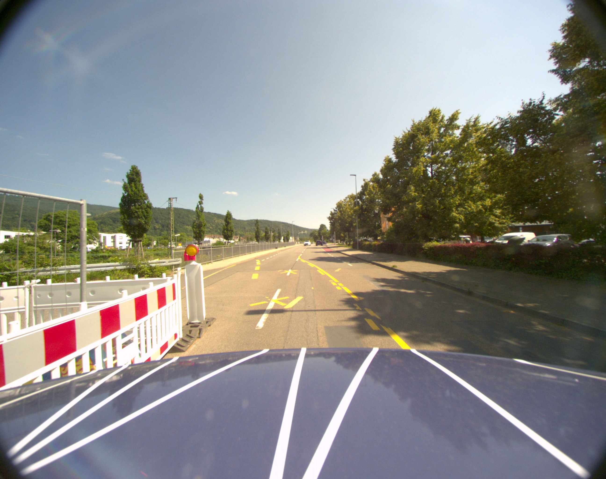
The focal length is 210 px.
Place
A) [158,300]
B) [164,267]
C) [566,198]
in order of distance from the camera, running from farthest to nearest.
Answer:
[164,267], [566,198], [158,300]

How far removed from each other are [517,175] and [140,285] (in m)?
15.1

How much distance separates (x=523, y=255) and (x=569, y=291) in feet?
5.71

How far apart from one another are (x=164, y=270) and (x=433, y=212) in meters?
16.2

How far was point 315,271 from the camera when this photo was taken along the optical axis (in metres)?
11.4

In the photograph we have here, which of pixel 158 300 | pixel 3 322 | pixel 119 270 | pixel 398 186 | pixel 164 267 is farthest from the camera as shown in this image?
pixel 398 186

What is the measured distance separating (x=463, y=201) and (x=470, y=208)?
3.24 feet

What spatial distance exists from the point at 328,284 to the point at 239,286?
3430 mm

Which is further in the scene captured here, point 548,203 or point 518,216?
point 518,216

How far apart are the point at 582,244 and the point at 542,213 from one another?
1.52 meters

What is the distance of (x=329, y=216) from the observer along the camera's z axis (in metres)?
47.2

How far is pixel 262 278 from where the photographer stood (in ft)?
32.2

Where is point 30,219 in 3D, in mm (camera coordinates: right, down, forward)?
(-2120, -175, 1649)

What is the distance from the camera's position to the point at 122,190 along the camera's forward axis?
38.4 ft

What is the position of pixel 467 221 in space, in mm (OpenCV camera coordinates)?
(11075, -1362, 14405)

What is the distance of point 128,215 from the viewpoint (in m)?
12.0

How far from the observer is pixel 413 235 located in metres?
19.2

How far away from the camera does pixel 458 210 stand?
14073 millimetres

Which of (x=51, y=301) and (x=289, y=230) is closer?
(x=51, y=301)

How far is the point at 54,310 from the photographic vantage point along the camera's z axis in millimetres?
3114

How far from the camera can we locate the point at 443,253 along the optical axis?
11382 millimetres

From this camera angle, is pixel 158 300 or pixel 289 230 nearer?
pixel 158 300

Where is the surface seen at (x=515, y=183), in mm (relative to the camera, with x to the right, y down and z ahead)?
(7153, -1966, 7205)
